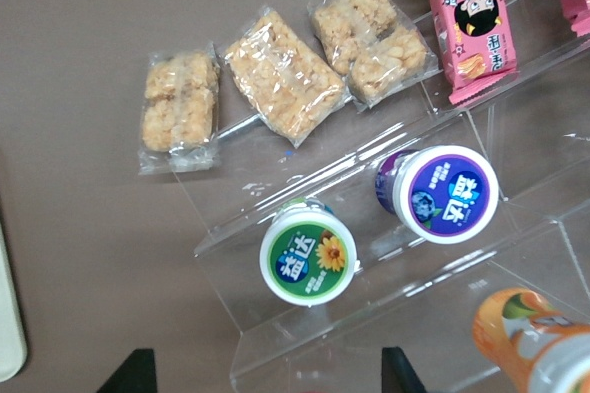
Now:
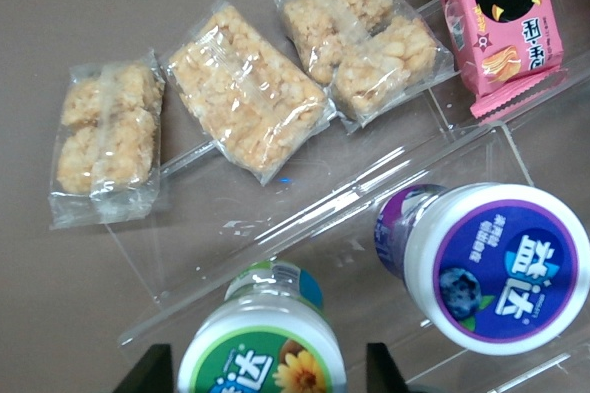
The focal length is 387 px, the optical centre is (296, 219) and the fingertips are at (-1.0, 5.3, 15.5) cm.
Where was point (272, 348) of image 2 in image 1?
[316, 234]
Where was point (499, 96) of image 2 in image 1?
[470, 89]
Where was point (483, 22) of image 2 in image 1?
[460, 35]
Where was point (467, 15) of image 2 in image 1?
[449, 30]
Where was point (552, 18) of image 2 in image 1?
[509, 34]
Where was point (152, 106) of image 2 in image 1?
[212, 86]
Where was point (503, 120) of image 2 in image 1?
[468, 107]
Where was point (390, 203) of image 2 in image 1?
[387, 161]
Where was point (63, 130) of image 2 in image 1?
[147, 102]
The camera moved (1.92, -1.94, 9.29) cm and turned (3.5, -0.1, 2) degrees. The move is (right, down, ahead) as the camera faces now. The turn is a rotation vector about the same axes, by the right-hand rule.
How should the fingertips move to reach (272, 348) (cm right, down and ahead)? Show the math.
In image 1: (316, 234)
Lens distortion: small
Without the rotation = (316, 234) rotated by (-3.5, 0.1, -2) degrees = (318, 257)
Shift in y = 257 - 348 = -91 px
Pixels from centre = 257 - 219 = 38 px
Depth = (focal length * move down - pixels from centre * move ahead) / shift = (387 * (-1.94) - 38 * 9.29) / (-91) = (-750.78 - 353.02) / (-91) = -1103.8 / (-91) = 12.1 cm
Right of the camera = (x - centre x) * depth / focal length = (272 - 296) * 12.1 / 387 = -0.8 cm
Down from the camera = (y - centre y) * depth / focal length = (348 - 219) * 12.1 / 387 = 4.0 cm
From the fingertips = (right, down, depth) - fingertips = (-0.8, 4.0, 12.1) - (-1.0, 5.3, 15.5) = (0.2, -1.3, -3.4) cm
If I closed now, would that point be between the fingertips? maybe
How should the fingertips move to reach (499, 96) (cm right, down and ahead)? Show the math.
In image 1: (470, 89)
Lens distortion: small
Without the rotation = (470, 89) rotated by (-3.5, 0.1, -2) degrees = (463, 109)
Shift in x = 463 - 499 = -36 px
Pixels from centre = 463 - 296 = 167 px
Depth = (focal length * move right - pixels from centre * move ahead) / shift = (387 * 1.92 - 167 * 9.29) / (-36) = (743.04 - 1551.43) / (-36) = -808.39 / (-36) = 22.5 cm
Right of the camera ≈ 12.0 cm
Down from the camera ≈ -7.2 cm
From the fingertips = (right, down, depth) - fingertips = (12.0, -7.2, 22.5) - (-1.0, 5.3, 15.5) = (13.0, -12.5, 7.0) cm
If I closed now, would that point be between the fingertips? no
